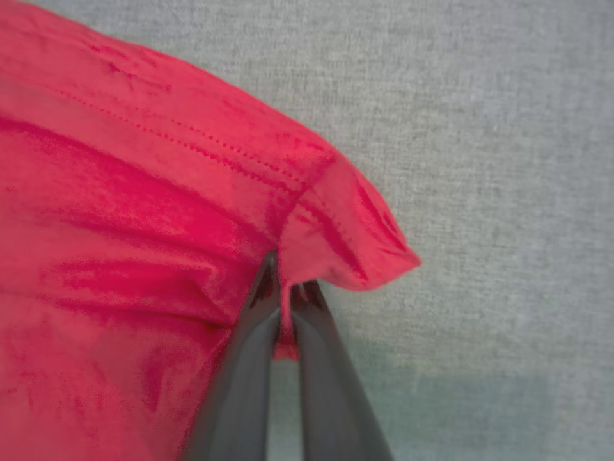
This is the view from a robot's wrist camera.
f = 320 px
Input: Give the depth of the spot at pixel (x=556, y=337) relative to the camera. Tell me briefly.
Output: Around 11.7 cm.
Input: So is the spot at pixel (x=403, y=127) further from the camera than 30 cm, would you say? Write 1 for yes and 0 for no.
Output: 0
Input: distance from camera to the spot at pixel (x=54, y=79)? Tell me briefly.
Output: Maybe 9.5 cm.
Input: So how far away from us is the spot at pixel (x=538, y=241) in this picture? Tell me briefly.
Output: Roughly 11.5 cm.
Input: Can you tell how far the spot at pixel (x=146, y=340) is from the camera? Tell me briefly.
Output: About 10.0 cm from the camera.
